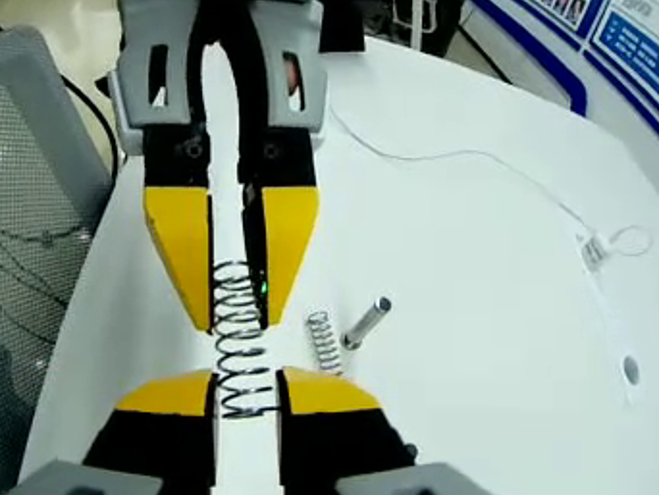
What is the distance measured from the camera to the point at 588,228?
0.56 m

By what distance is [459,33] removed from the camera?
3895 millimetres

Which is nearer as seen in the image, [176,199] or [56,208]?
[176,199]

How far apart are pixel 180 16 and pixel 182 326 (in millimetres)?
208

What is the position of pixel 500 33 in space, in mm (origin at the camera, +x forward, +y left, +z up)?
(3250, -1724, 1906)

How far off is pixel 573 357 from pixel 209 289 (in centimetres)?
40.9

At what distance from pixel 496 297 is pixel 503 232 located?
108 mm

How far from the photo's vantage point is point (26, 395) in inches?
9.41

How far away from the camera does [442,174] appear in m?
0.50

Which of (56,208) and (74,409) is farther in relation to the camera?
(56,208)

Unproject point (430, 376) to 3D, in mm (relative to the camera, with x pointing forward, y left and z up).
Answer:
(313, -84, -105)

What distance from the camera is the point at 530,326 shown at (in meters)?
0.38

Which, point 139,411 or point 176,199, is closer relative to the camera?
point 139,411

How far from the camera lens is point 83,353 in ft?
0.75

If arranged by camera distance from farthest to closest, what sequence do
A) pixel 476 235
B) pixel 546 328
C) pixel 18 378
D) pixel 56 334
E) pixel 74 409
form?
pixel 476 235
pixel 546 328
pixel 56 334
pixel 18 378
pixel 74 409

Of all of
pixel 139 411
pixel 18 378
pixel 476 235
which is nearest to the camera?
pixel 139 411

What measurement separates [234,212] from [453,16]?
2.50 meters

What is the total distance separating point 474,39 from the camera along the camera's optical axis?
3644 mm

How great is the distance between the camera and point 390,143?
1.642ft

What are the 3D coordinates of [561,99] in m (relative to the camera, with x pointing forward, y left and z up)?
(2.559, -1.801, 0.995)

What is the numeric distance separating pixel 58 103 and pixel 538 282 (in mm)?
508

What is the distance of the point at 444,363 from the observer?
32.4cm

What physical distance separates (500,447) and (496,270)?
0.19 meters
